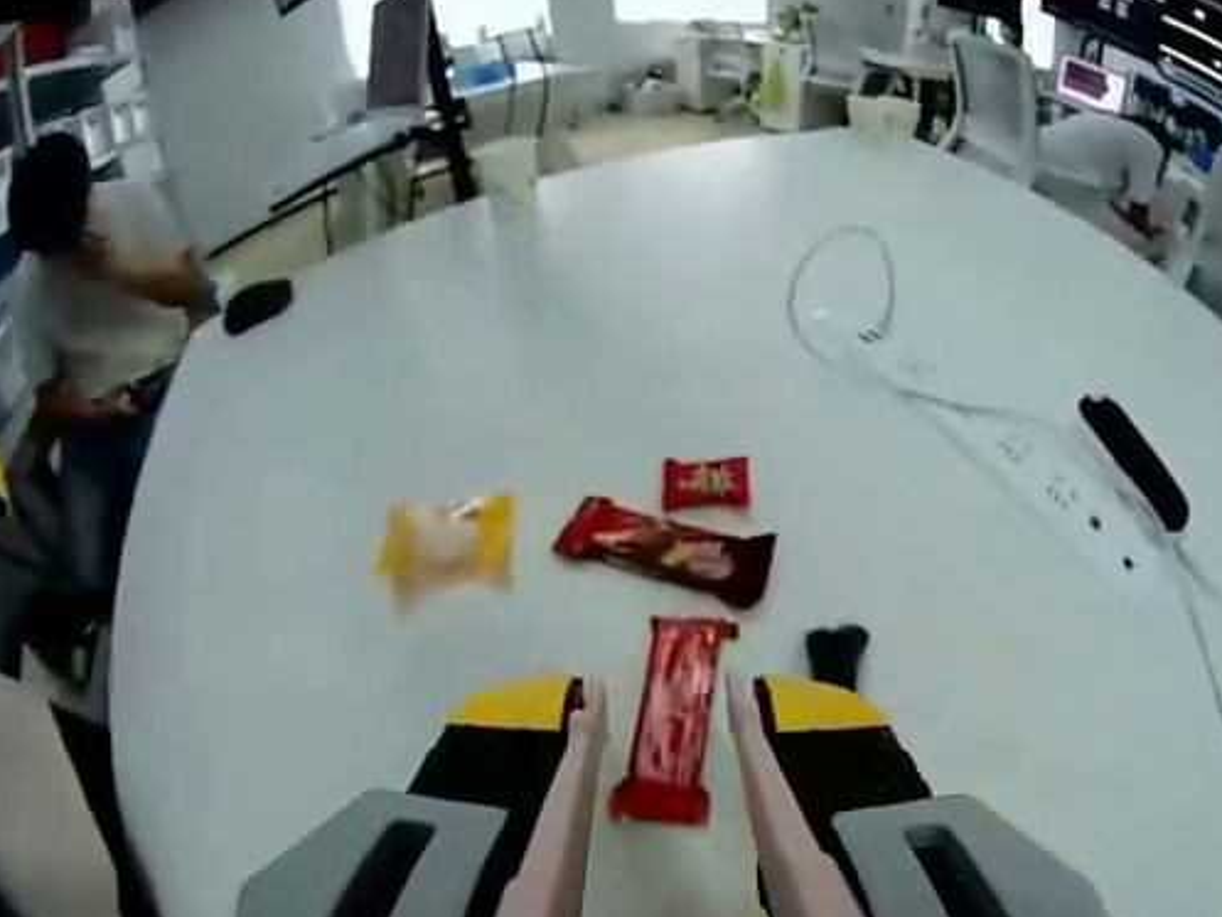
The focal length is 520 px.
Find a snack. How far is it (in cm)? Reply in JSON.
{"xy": [714, 564], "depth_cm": 21.7}
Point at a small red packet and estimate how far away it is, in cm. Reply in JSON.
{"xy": [657, 792], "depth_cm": 15.5}
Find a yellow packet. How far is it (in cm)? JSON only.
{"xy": [441, 547], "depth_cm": 22.5}
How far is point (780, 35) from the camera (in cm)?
301.4
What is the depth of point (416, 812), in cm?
4.9
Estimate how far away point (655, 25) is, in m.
3.710
